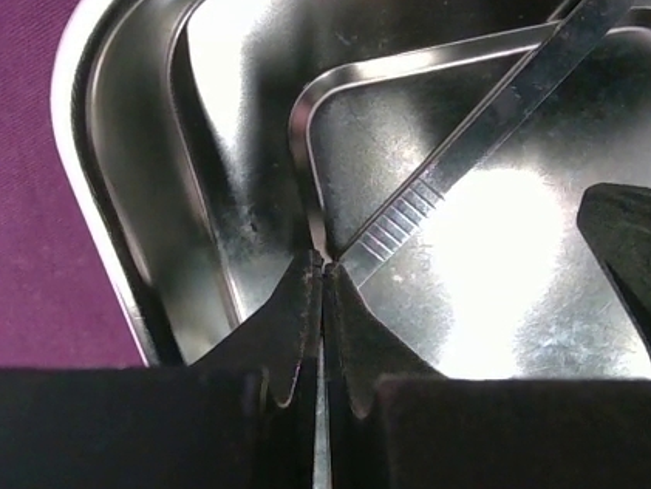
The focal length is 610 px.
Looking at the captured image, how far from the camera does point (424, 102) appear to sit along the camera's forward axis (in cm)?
13.8

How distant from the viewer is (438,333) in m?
0.168

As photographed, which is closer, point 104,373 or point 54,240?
point 104,373

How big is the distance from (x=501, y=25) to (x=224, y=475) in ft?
0.402

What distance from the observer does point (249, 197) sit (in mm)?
148

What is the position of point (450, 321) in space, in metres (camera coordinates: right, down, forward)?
(0.034, 0.020, 0.166)

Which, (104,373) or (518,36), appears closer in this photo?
(104,373)

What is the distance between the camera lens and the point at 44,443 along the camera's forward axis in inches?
1.29

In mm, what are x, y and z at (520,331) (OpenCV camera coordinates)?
(53, 24, 168)

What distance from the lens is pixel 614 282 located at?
0.112 m

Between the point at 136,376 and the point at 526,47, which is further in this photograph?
the point at 526,47

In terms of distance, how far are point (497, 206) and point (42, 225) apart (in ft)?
0.372

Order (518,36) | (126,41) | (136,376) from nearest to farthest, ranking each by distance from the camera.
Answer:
1. (136,376)
2. (126,41)
3. (518,36)

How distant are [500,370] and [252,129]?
97mm

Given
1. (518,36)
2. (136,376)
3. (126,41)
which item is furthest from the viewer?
(518,36)

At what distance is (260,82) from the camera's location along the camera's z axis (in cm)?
13.5

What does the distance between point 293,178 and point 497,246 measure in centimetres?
5.6

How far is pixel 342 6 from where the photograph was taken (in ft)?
0.418

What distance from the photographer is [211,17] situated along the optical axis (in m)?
0.127

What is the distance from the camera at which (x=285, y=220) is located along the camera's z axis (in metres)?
0.151

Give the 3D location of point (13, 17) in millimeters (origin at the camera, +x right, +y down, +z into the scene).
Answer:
(-68, -49, 127)

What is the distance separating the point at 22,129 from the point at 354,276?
3.46 inches

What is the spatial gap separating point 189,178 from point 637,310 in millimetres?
99
